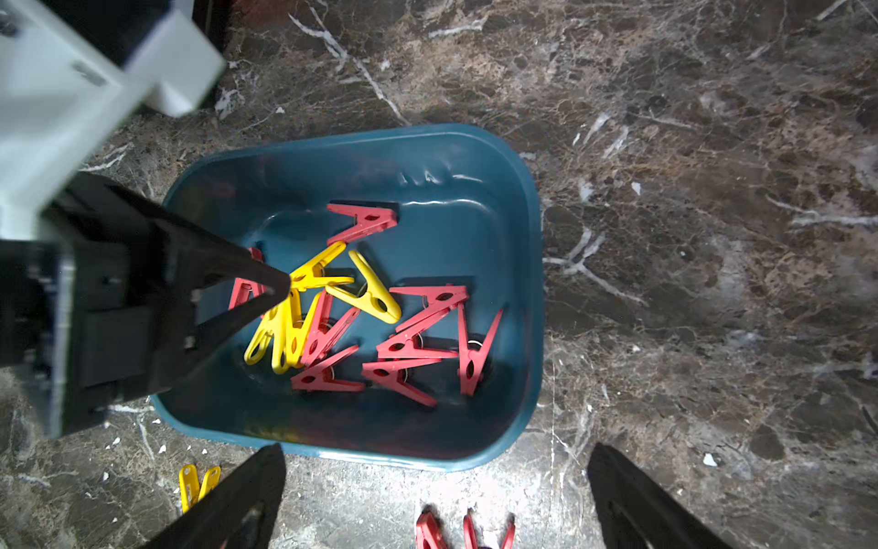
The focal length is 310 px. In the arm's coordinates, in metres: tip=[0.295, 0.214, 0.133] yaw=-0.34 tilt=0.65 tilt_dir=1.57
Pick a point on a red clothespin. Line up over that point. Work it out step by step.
Red clothespin: pixel (373, 220)
Spot straight below the gripper: (477, 390)
Offset right in the image ~ -0.074 m
Offset up in the image ~ 0.112 m
Image right, in the arm's axes = (cos(yaw), sin(yaw)) = (cos(-0.34), sin(-0.34)) = (0.943, -0.333)
Image up, in the arm's axes = (-sin(yaw), cos(yaw)) = (0.333, 0.943)
Move = offset right * image right + offset up * image up = -0.074 * (0.943, -0.333) + 0.112 * (0.333, 0.943) = (-0.032, 0.130) m
Target = tip + move = (0.295, 0.214) + (-0.032, 0.130) = (0.263, 0.344) m
Length of the move = sqrt((-0.032)**2 + 0.130**2) = 0.134 m
Lined up already (within 0.02 m)? 0.134 >= 0.02, so no
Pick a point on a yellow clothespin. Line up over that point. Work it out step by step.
Yellow clothespin: pixel (376, 302)
Spot straight below the gripper: (477, 390)
Offset right in the image ~ -0.071 m
Offset up in the image ~ 0.054 m
Image right, in the arm's axes = (cos(yaw), sin(yaw)) = (cos(-0.34), sin(-0.34)) = (0.943, -0.333)
Image up, in the arm's axes = (-sin(yaw), cos(yaw)) = (0.333, 0.943)
Move = offset right * image right + offset up * image up = -0.071 * (0.943, -0.333) + 0.054 * (0.333, 0.943) = (-0.049, 0.075) m
Target = tip + move = (0.295, 0.214) + (-0.049, 0.075) = (0.246, 0.289) m
Length of the move = sqrt((-0.049)**2 + 0.075**2) = 0.090 m
Lined up already (within 0.02 m)? 0.090 >= 0.02, so no
